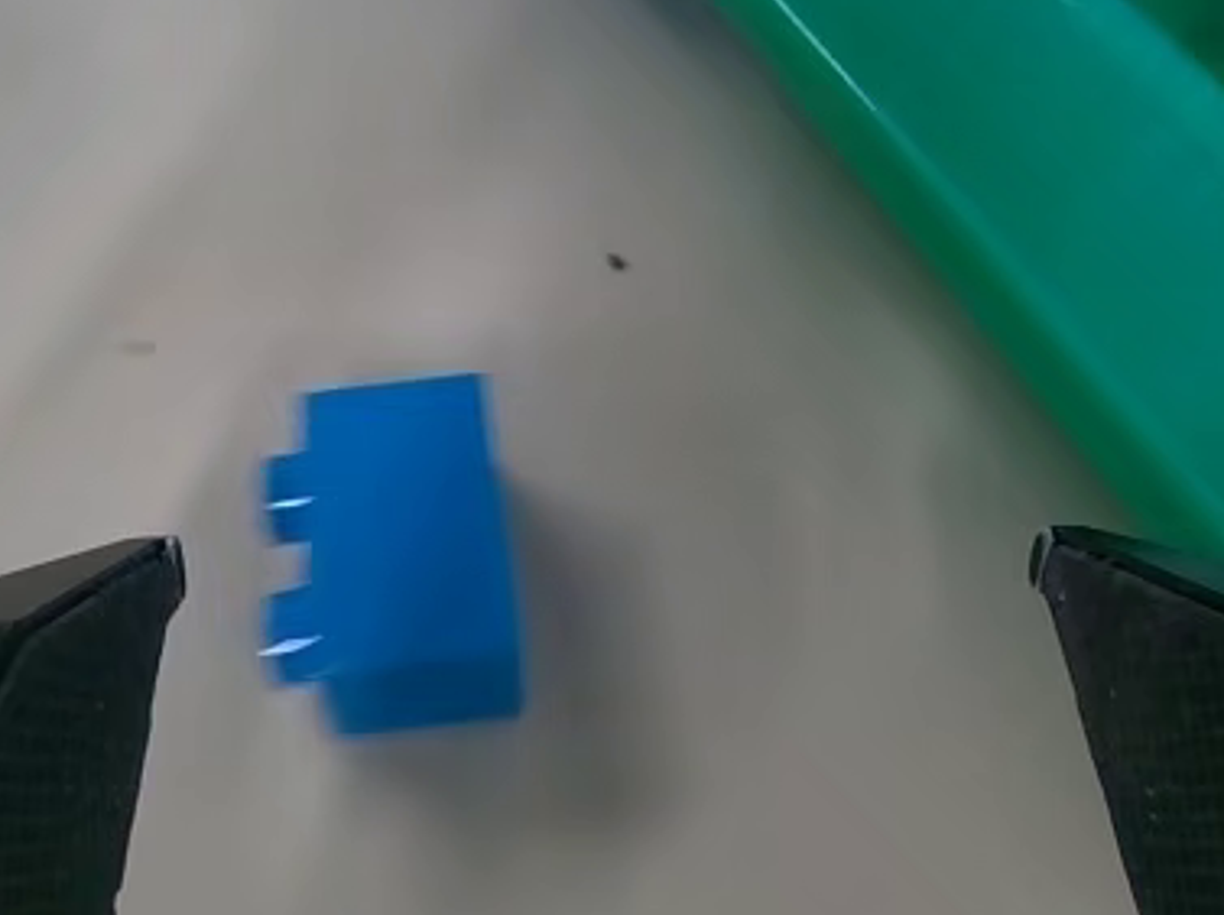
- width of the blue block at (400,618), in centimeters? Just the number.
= 2.0
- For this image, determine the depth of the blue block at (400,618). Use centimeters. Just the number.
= 12.5
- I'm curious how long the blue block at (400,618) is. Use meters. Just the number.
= 0.036
